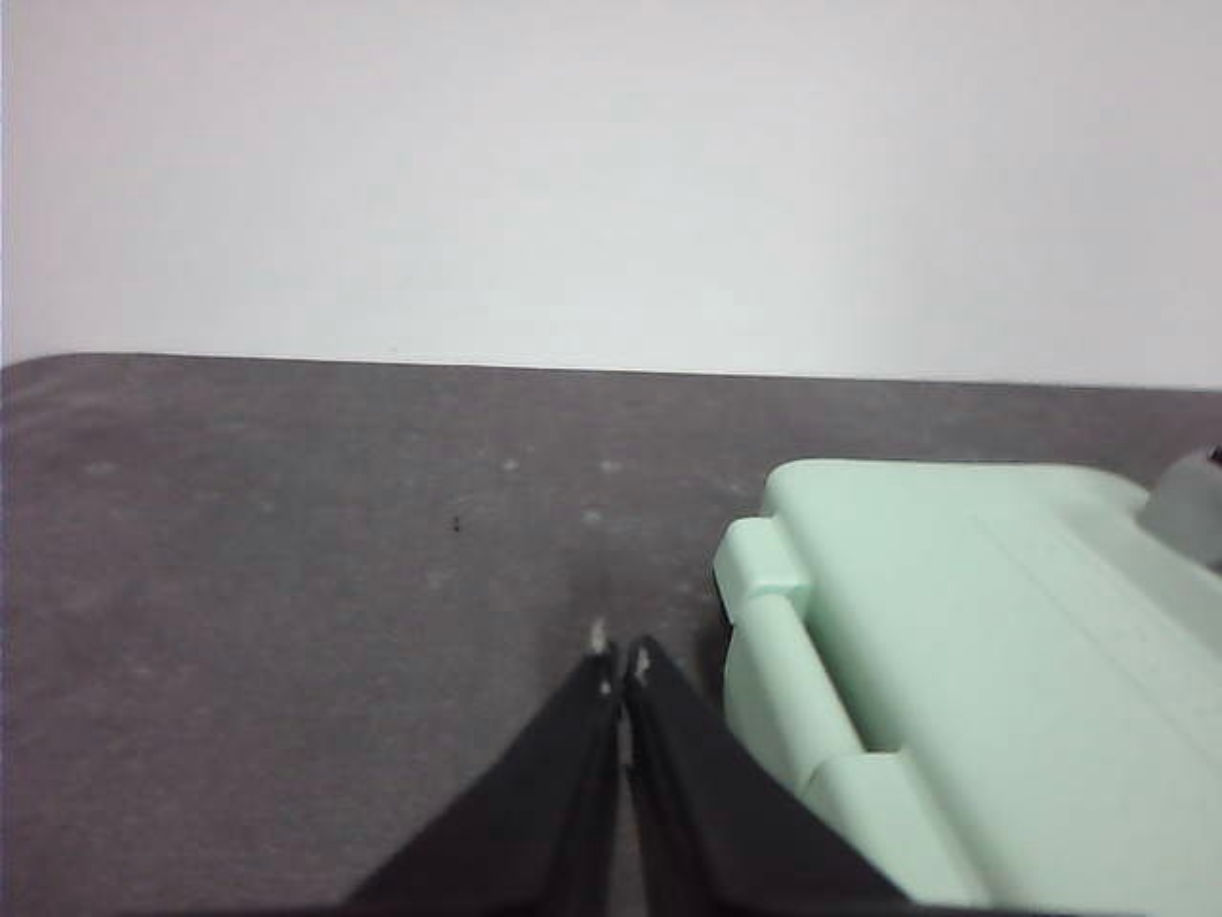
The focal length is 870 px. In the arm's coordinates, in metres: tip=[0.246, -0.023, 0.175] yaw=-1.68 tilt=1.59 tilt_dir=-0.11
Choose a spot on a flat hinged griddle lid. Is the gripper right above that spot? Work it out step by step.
Flat hinged griddle lid: pixel (993, 650)
Where the gripper would land: below the picture
Gap right in the picture ≈ 0.108 m
Gap up in the picture ≈ 0.110 m
Picture right, in the arm's axes = (cos(yaw), sin(yaw)) = (cos(-1.68), sin(-1.68)) = (-0.109, -0.994)
Picture up, in the arm's axes = (-sin(yaw), cos(yaw)) = (0.994, -0.109)
Move = gap right * picture right + gap up * picture up = 0.108 * (-0.109, -0.994) + 0.110 * (0.994, -0.109) = (0.098, -0.119) m
Target = tip + move = (0.246, -0.023) + (0.098, -0.119) = (0.344, -0.142) m
Length of the move = sqrt(0.098^2 + (-0.119)^2) = 0.154 m
Lined up (within 0.02 m)? 0.154 >= 0.02, so no
